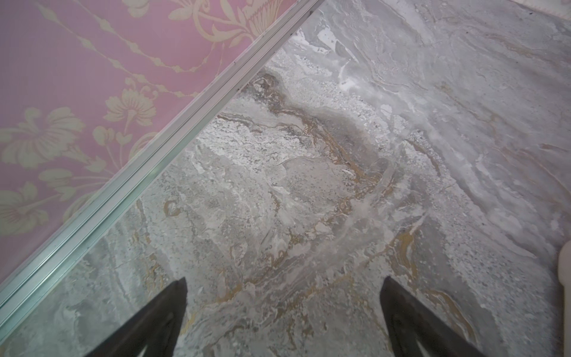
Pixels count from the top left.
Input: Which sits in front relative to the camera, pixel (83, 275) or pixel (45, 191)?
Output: pixel (83, 275)
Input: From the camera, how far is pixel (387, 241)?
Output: 148mm
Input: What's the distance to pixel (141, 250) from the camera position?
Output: 145mm
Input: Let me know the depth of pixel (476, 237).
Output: 150mm
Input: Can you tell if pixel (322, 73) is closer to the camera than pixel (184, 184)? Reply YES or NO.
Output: NO
